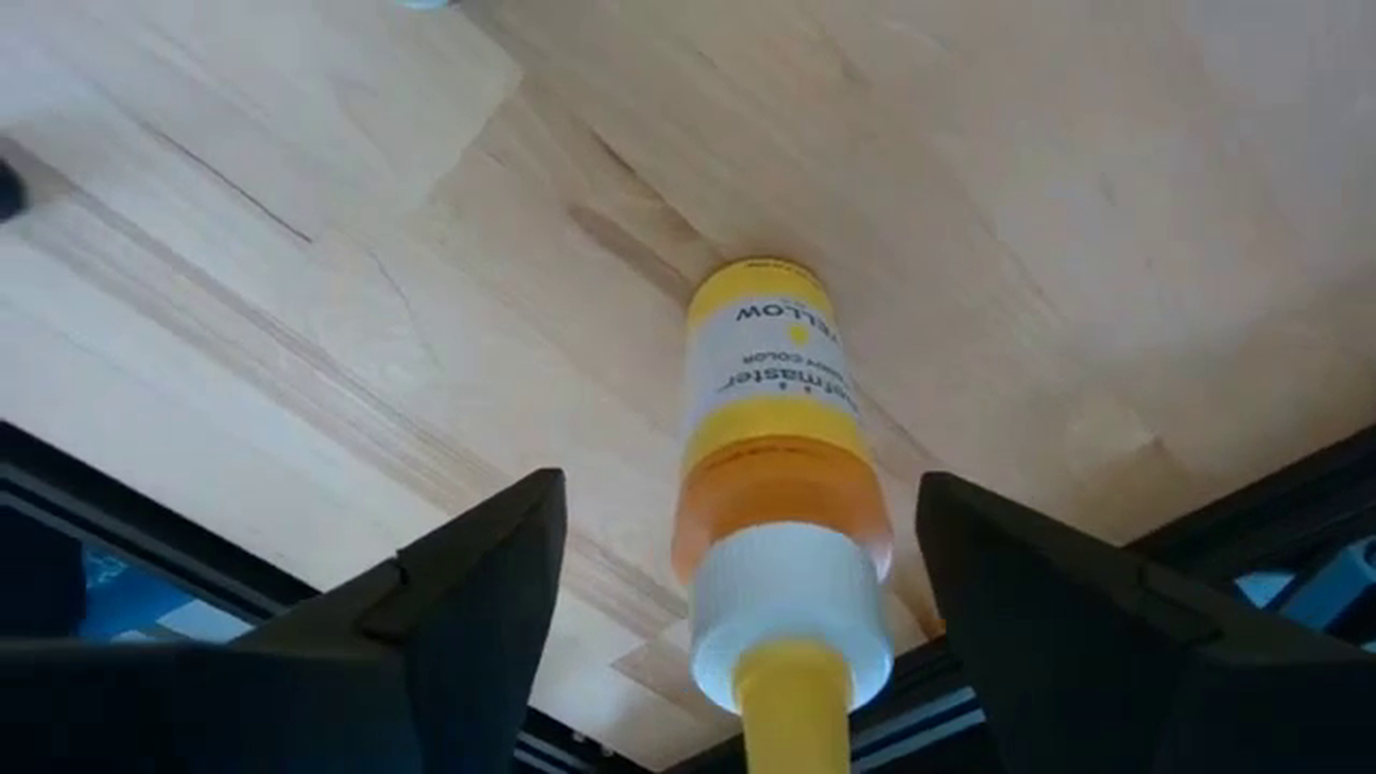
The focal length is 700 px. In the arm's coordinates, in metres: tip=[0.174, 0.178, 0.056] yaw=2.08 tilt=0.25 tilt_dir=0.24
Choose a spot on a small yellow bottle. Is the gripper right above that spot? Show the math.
Small yellow bottle: pixel (768, 465)
Where the gripper would land: (752, 502)
Offset right in the picture ≈ 0.002 m
Offset up in the picture ≈ 0.009 m
Picture right, in the arm's axes = (cos(yaw), sin(yaw)) = (cos(2.08), sin(2.08)) = (-0.487, 0.873)
Picture up, in the arm's axes = (-sin(yaw), cos(yaw)) = (-0.873, -0.487)
Move = offset right × picture right + offset up × picture up = 0.002 × (-0.487, 0.873) + 0.009 × (-0.873, -0.487) = (-0.009, -0.003) m
Goal = tip + move = (0.174, 0.178) + (-0.009, -0.003) = (0.165, 0.175) m
Length of the move = √((-0.009)² + (-0.003)²) = 0.009 m
Lined up (within 0.02 m)? 0.009 < 0.02, so yes
